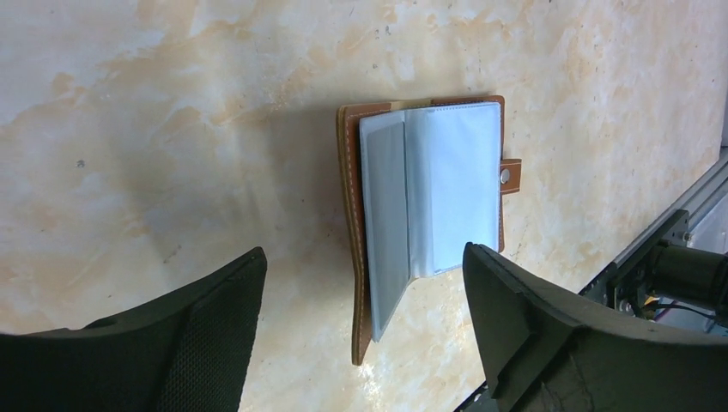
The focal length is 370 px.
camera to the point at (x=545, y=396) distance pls 8.2 cm
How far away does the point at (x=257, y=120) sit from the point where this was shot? 15.7 cm
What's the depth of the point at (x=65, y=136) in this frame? 12.2 cm
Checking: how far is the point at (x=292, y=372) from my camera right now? 19.0 cm
